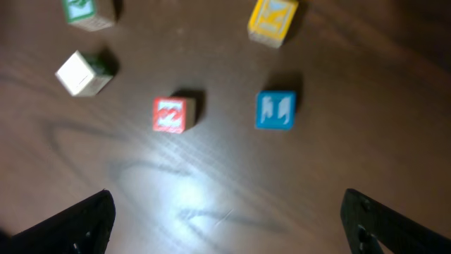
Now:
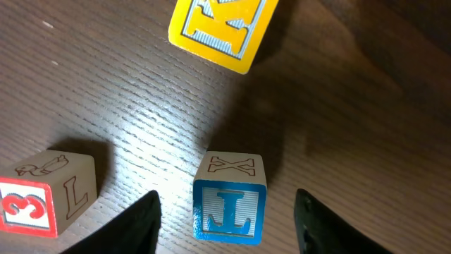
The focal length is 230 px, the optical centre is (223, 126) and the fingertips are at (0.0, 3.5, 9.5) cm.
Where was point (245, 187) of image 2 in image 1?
[283, 95]
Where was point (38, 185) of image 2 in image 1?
[179, 100]
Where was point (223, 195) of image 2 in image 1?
[272, 101]
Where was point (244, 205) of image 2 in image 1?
[282, 105]
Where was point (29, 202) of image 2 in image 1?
[172, 111]
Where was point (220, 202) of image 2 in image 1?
[271, 105]
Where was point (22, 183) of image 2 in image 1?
[170, 100]
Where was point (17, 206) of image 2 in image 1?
[166, 114]
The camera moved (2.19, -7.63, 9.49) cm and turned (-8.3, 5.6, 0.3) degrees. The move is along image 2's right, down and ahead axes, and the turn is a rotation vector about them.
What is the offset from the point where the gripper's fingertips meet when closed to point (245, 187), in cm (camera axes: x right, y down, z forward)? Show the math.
Match in image 1: (283, 95)
Lens distortion: small
With the camera's turn undone = (283, 95) rotated by (8.3, -5.6, -0.3) degrees = (261, 61)
Parallax in y = 61 - 187 = -126 px
Pixels from centre = 61 - 126 = -65 px
Depth = (focal length * move down - pixels from centre * move ahead) / parallax = (230 * (-7.63) - (-65) * 9.49) / (-126) = (-1754.9 - (-616.85)) / (-126) = -1138.05 / (-126) = 9.0 cm
Right of the camera = (x - centre x) * depth / focal length = (245 - 223) * 9.0 / 230 = 0.9 cm
Down from the camera = (y - centre y) * depth / focal length = (187 - 126) * 9.0 / 230 = 2.4 cm
From the fingertips = (right, down, depth) - fingertips = (0.9, 2.4, 9.0) - (0.0, 3.5, 9.5) = (0.9, -1.1, -0.5) cm
Between the fingers? maybe
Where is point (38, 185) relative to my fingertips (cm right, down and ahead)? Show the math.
Match in image 1: (179, 100)
Lens distortion: small
With the camera's turn undone = (179, 100) rotated by (8.3, -5.6, -0.3) degrees = (153, 65)
Parallax in y = 65 - 185 = -120 px
Pixels from centre = 65 - 126 = -61 px
Depth = (focal length * move down - pixels from centre * move ahead) / parallax = (230 * (-7.63) - (-61) * 9.49) / (-120) = (-1754.9 - (-578.89)) / (-120) = -1176.01 / (-120) = 9.8 cm
Right of the camera ≈ -8.0 cm
Down from the camera ≈ 2.5 cm
From the fingertips = (right, down, depth) - fingertips = (-8.0, 2.5, 9.8) - (0.0, 3.5, 9.5) = (-8.0, -1.0, 0.3) cm
Between the fingers? no
